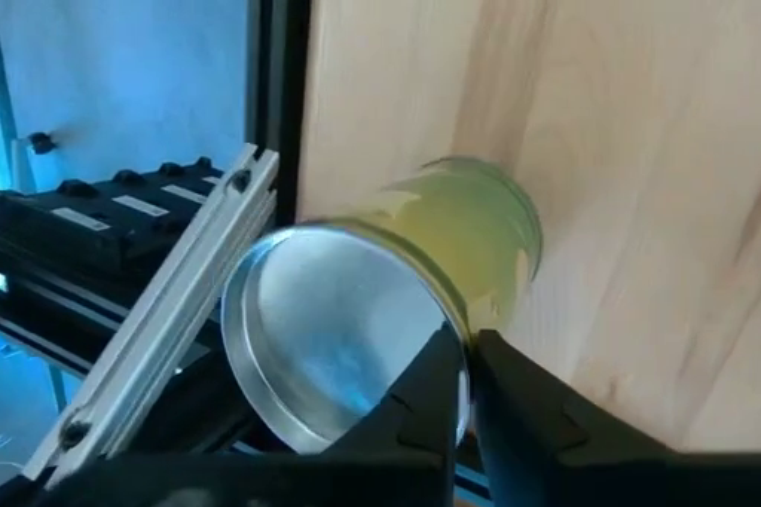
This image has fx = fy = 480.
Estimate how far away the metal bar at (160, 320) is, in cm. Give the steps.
Real size ≈ 2.7 cm
Opposite edges: (136, 304), (192, 342)
Size in pixels = sqrt((192 - 136)^2 + (342 - 304)^2) = 68 px
Distance = focal length * real size / size in pixels = 480 * 2.7 / 68 = 19.1 cm
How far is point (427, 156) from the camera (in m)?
0.19
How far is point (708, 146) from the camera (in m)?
0.15
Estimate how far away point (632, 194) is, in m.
0.17
